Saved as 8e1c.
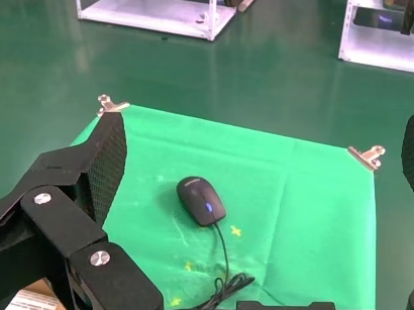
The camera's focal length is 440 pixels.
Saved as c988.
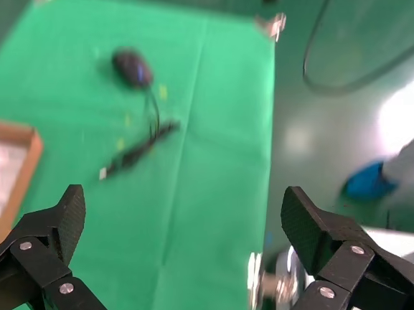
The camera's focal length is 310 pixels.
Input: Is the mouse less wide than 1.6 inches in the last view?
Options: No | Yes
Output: No
